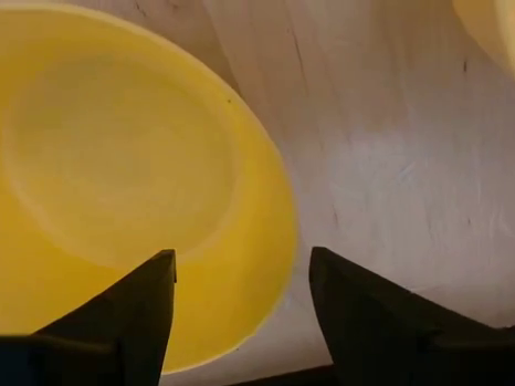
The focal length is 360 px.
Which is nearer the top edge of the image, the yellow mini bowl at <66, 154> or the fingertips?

The yellow mini bowl at <66, 154>

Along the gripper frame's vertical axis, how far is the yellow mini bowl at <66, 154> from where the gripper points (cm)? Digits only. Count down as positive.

-2.6

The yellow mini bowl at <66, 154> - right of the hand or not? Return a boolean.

False

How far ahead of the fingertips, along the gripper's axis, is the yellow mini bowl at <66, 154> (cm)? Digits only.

3.2

